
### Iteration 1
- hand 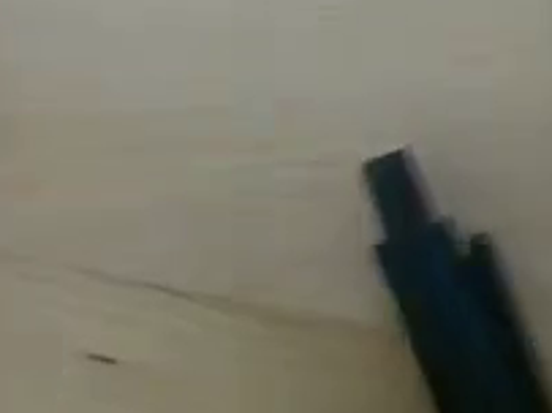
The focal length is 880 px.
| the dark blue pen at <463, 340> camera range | 10.7 cm |
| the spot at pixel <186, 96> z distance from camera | 11.7 cm |

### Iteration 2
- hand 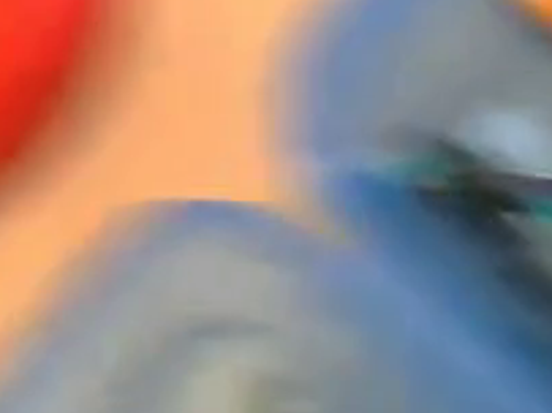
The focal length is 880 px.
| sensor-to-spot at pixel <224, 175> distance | 19.9 cm |

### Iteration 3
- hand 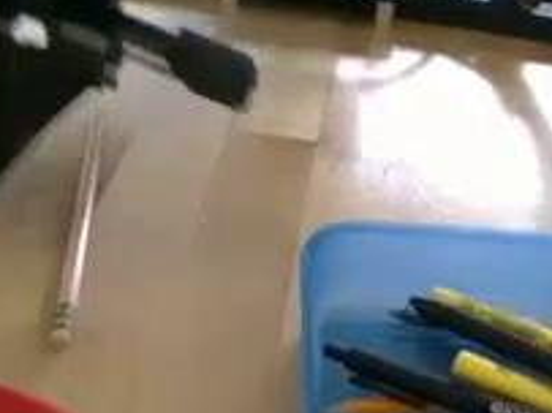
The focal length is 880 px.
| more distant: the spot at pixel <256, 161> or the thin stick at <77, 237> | The spot at pixel <256, 161> |

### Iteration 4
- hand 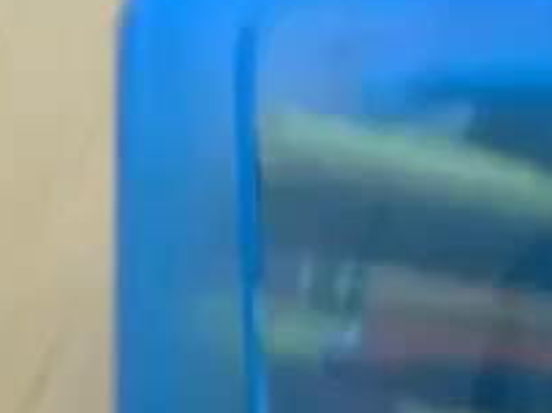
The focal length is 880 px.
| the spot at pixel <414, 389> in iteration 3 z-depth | 31.9 cm |
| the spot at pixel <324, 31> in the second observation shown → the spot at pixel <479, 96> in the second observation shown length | 3.7 cm |

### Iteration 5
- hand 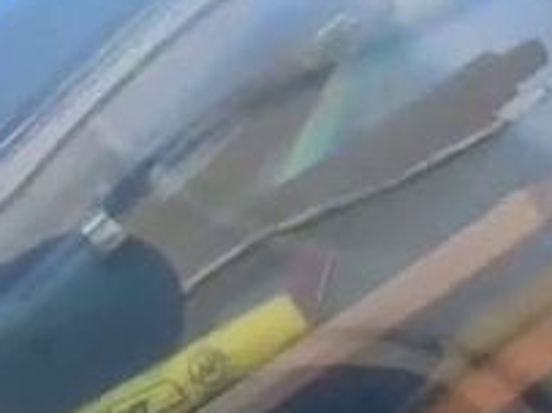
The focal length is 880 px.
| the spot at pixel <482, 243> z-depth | 14.1 cm |

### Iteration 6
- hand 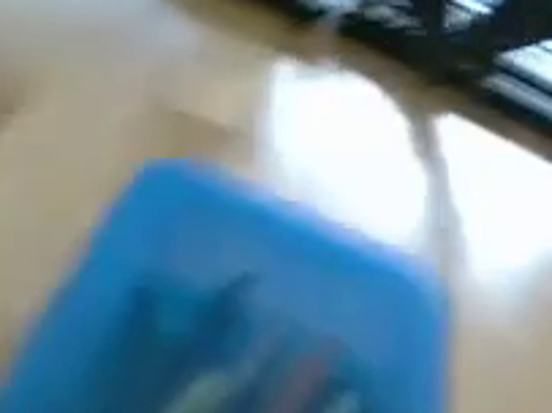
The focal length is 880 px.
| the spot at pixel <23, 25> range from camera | 50.0 cm |
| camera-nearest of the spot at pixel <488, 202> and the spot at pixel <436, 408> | The spot at pixel <436, 408> |
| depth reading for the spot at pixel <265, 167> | 48.7 cm |
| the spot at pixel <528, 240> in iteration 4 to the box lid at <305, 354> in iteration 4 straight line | 5.4 cm |
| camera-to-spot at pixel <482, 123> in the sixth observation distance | 65.1 cm |
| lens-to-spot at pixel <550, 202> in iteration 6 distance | 60.0 cm |
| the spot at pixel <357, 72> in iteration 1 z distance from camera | 11.3 cm |
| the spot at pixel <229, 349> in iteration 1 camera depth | 11.7 cm |
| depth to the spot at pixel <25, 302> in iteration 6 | 34.6 cm |
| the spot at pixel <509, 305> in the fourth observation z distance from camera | 18.0 cm |
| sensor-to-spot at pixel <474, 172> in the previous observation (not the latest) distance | 14.6 cm |
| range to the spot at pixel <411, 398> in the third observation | 32.1 cm |
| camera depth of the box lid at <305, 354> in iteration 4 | 17.5 cm |
